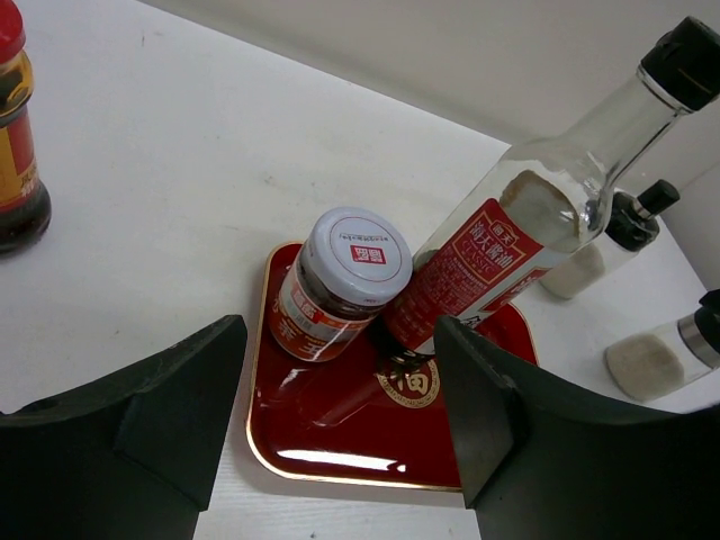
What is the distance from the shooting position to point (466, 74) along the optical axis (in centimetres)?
57.2

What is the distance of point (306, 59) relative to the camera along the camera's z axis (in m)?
0.529

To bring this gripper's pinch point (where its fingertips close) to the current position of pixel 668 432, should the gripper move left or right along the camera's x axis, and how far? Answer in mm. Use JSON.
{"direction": "right", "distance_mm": 36}

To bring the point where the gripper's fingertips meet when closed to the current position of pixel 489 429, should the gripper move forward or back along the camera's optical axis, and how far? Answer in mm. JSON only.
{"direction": "back", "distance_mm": 61}

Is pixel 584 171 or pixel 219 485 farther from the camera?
pixel 219 485

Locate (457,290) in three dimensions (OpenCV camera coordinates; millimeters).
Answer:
(61, 8, 255)

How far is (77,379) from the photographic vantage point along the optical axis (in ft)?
0.776

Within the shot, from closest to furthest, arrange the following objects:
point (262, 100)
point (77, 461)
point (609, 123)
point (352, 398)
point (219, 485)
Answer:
point (77, 461)
point (609, 123)
point (219, 485)
point (352, 398)
point (262, 100)

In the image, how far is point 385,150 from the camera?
0.485 metres

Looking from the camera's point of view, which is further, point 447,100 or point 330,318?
point 447,100

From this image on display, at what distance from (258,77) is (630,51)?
0.468 meters

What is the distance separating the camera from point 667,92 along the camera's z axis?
171 millimetres

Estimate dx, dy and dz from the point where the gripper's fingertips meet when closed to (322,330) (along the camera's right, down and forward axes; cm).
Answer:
(-1.3, 1.5, 10.9)

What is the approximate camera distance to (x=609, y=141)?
193 millimetres

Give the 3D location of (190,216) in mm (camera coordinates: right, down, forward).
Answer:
(-120, -45, 326)

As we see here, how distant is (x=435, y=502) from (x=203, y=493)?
8.59 inches

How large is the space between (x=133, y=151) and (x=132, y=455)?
1.044ft

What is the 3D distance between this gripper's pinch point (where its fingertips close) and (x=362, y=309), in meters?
0.092

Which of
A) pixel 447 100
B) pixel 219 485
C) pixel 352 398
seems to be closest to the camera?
pixel 219 485

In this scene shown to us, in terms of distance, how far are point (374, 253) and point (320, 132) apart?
0.253 meters

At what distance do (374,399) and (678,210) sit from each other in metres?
0.759

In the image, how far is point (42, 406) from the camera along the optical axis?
2.87 inches

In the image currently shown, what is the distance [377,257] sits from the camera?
0.801ft

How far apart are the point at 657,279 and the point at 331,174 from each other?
1.601ft

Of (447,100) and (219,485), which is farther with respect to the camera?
(447,100)

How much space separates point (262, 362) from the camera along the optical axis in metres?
0.277

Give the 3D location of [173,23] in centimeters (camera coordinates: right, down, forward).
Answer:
(-18.4, -26.2, 44.9)
